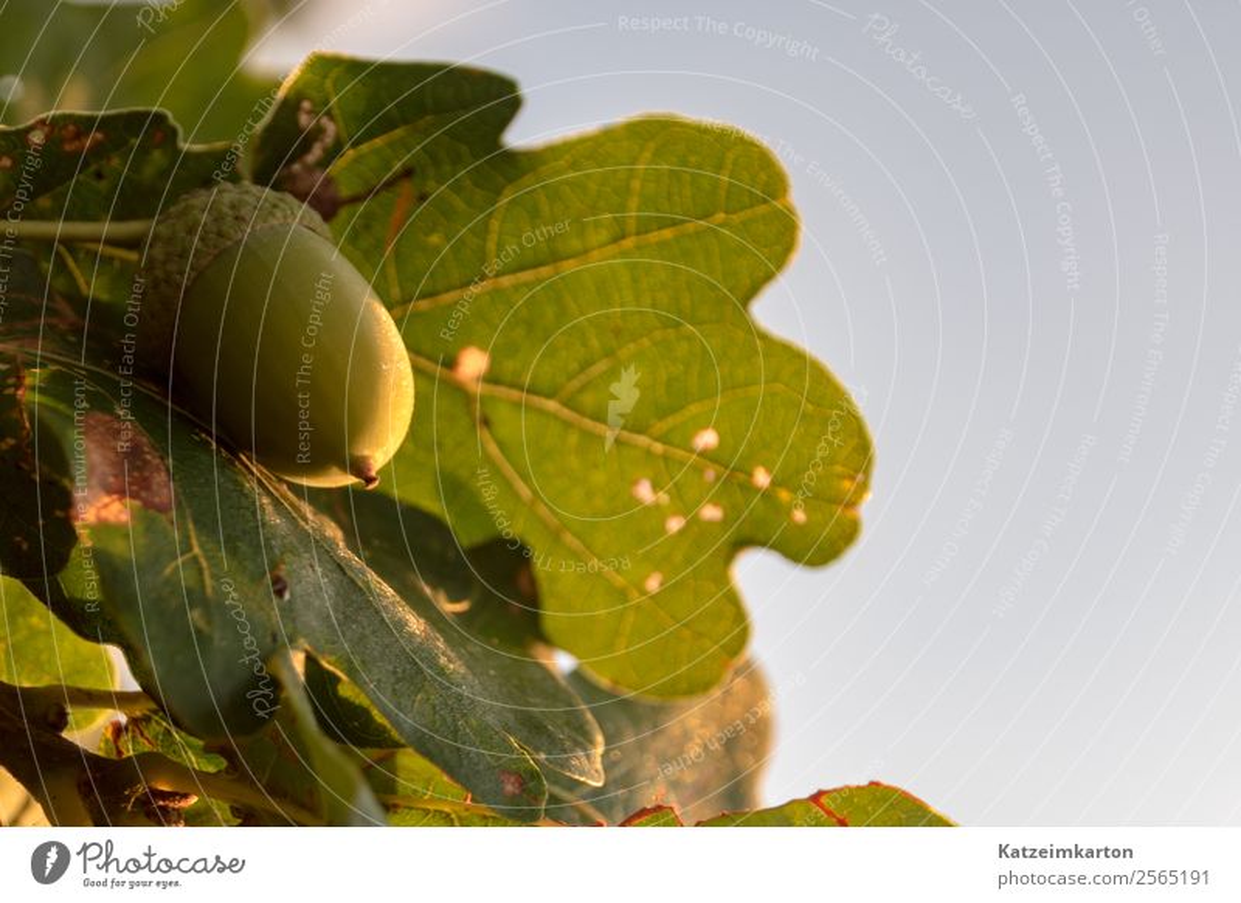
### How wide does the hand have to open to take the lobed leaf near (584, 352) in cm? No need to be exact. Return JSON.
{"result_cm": 4}

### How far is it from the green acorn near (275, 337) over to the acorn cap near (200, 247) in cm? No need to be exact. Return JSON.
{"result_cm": 1}

